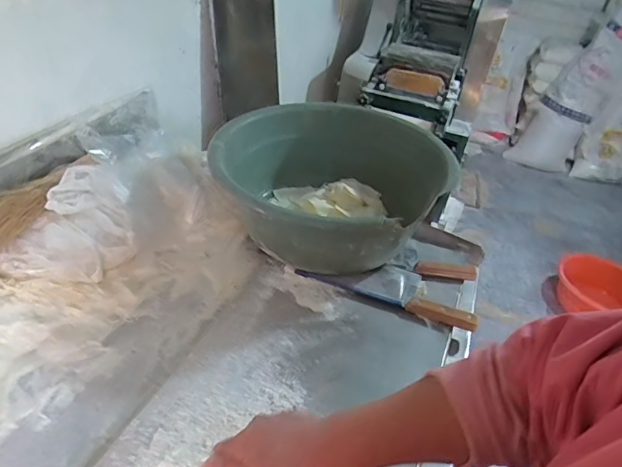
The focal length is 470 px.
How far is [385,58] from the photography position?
7.031ft

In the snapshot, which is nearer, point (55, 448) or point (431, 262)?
point (55, 448)

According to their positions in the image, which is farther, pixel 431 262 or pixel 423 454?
pixel 431 262

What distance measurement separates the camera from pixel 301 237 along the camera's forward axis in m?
0.806

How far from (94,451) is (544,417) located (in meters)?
0.525

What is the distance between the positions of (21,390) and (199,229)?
428 mm

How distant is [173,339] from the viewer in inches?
29.41

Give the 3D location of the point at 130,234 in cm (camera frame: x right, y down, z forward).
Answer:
(-31.6, 0.2, 81.8)

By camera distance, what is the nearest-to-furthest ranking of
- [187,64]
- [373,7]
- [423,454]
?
[423,454] < [187,64] < [373,7]

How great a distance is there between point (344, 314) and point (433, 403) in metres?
0.420

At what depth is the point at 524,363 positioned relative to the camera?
36.2 centimetres

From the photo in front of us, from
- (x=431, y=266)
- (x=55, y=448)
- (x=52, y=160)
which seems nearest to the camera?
(x=55, y=448)

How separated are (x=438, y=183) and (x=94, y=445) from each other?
78.6cm

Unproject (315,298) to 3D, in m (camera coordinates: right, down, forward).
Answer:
(0.008, 0.118, 0.848)

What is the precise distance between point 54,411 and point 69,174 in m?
0.382

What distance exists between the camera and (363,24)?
2397 millimetres

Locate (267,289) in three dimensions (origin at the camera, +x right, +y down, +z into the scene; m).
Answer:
(-0.079, 0.101, 0.842)

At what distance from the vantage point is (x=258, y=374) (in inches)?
26.81

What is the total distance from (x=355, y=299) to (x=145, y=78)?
2.201ft

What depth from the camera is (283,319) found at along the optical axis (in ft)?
2.563

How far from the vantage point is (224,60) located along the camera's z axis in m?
1.509

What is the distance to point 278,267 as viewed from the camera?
88.9 centimetres

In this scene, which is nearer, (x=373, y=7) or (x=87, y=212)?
(x=87, y=212)
